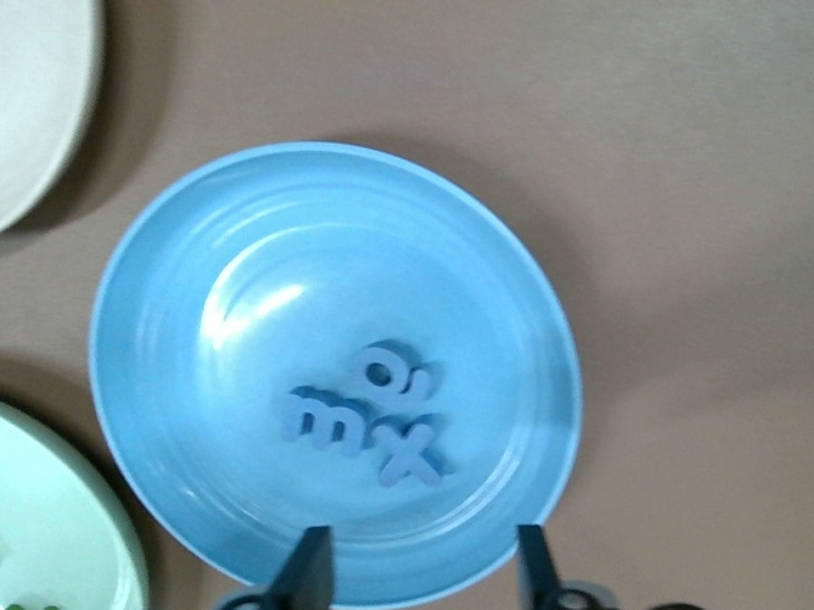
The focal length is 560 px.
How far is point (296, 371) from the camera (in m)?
0.232
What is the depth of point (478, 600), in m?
0.266
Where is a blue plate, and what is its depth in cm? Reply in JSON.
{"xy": [332, 345], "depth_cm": 22.7}
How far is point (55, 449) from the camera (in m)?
0.243
